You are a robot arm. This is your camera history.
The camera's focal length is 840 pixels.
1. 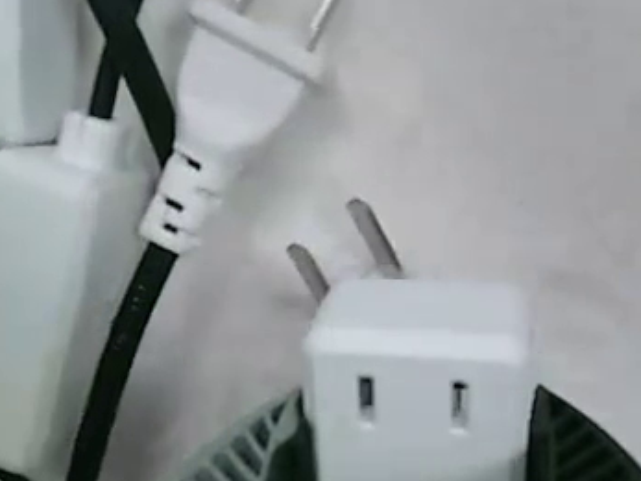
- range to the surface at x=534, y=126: 0.124 m.
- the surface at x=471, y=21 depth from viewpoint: 0.121 m.
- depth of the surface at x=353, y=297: 0.119 m.
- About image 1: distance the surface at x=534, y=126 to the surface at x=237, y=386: 0.066 m.
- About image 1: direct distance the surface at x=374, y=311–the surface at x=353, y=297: 0.006 m.
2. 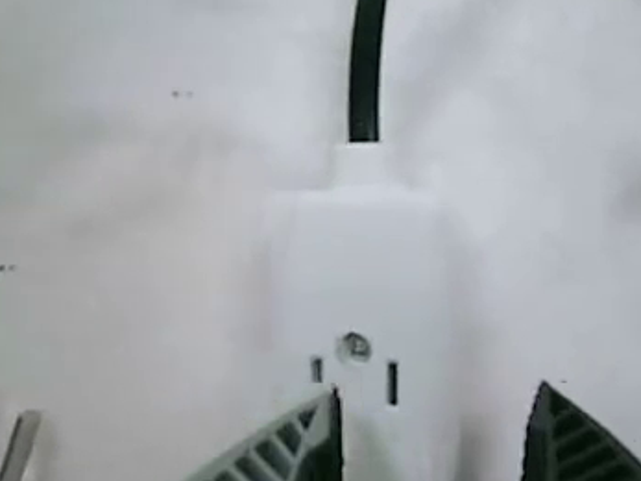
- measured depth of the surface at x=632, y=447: 0.129 m.
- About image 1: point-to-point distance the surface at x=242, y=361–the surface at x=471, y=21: 0.066 m.
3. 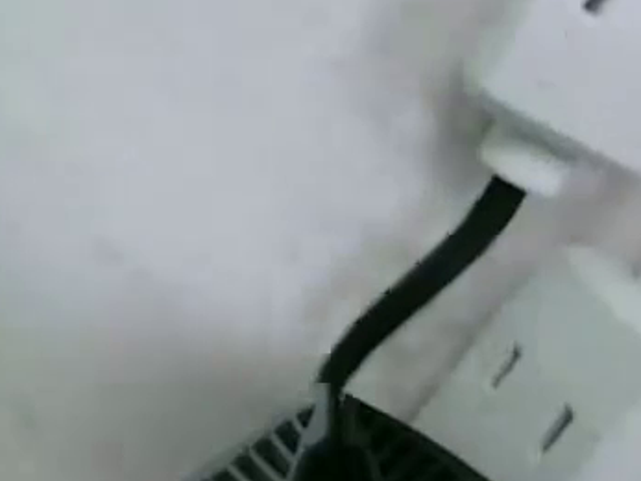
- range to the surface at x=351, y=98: 0.092 m.
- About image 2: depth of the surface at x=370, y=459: 0.133 m.
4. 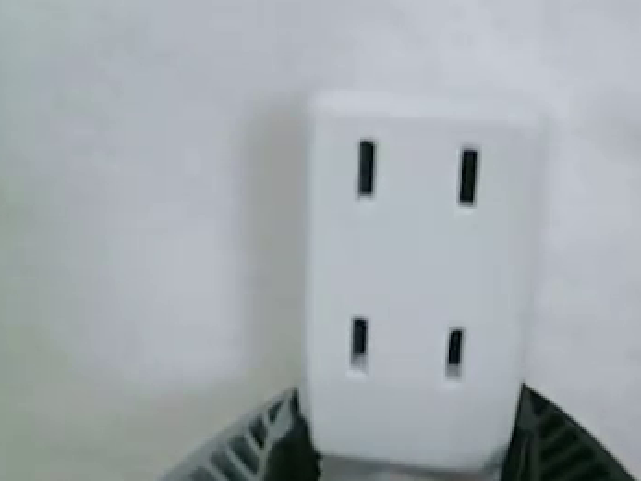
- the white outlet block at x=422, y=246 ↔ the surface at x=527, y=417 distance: 0.030 m.
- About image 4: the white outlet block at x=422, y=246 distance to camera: 0.100 m.
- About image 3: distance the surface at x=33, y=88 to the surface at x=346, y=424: 0.056 m.
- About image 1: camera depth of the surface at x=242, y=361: 0.143 m.
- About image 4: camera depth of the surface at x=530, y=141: 0.094 m.
